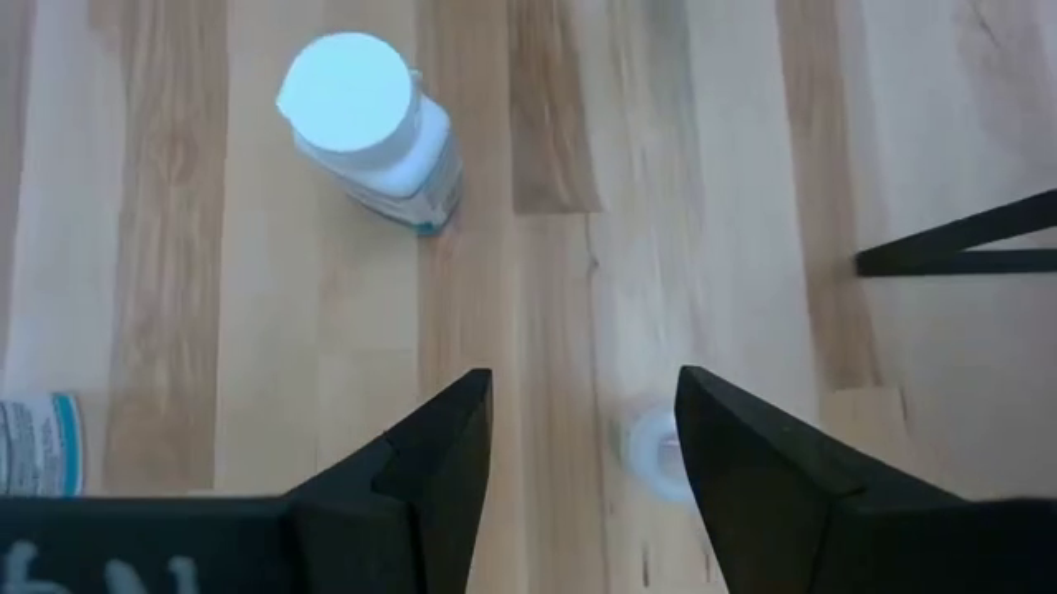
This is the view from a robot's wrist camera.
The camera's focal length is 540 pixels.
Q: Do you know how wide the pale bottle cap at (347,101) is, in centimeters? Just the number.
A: 4.3
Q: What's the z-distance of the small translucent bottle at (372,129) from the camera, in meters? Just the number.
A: 0.161
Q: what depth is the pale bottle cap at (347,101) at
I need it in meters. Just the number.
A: 0.162
